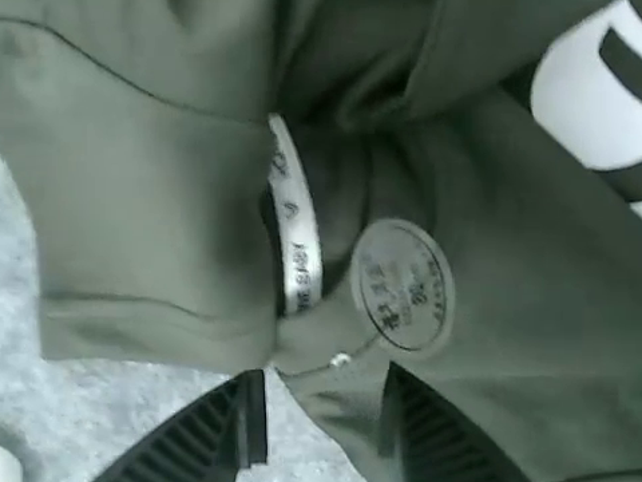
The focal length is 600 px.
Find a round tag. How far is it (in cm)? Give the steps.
Pixel: (400, 288)
Opposite edges: (364, 236), (442, 329)
Apparent span = sqrt((442 - 364)^2 + (329 - 236)^2) = 121 px
Actual span: about 3.4 cm
Distance = focal length * actual span / apparent span = 600 * 3.4 / 121 = 16.9 cm
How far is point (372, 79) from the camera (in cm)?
15.5
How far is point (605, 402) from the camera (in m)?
0.17
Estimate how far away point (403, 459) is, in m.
0.10
